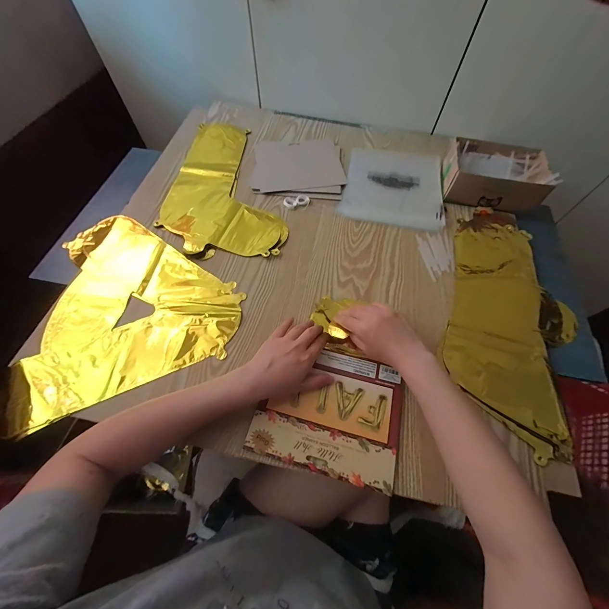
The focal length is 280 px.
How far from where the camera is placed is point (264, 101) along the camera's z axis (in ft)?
2.429

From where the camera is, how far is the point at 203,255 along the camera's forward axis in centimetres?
51.1

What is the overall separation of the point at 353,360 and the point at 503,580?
258 millimetres

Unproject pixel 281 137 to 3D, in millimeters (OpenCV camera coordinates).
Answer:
(-58, -420, 695)

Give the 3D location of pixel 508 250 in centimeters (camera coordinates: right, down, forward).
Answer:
(39.4, -10.5, 53.3)

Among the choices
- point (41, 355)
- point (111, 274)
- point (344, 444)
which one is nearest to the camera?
point (344, 444)

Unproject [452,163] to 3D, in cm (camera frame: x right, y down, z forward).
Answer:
(30.6, -29.2, 57.1)

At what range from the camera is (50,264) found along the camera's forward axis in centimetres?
53.3

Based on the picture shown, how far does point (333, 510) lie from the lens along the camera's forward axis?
0.419 metres

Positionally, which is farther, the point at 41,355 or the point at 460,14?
the point at 460,14

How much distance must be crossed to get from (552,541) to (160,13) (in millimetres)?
1396

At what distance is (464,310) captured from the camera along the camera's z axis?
0.467 meters

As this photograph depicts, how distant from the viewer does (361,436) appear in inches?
14.43

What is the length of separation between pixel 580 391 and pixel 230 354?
3.111ft

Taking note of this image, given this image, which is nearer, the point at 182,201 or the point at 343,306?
the point at 343,306

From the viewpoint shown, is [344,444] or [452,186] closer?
[344,444]

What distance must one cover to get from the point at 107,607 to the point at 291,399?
24.3 centimetres

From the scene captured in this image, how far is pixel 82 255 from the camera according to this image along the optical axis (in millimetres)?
515

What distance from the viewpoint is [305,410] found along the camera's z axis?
0.383 m

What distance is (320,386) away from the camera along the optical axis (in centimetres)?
39.3

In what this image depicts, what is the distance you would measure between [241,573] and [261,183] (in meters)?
0.616

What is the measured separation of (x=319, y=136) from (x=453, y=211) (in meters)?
0.374

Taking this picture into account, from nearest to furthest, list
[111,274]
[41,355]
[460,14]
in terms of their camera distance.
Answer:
[41,355] → [111,274] → [460,14]
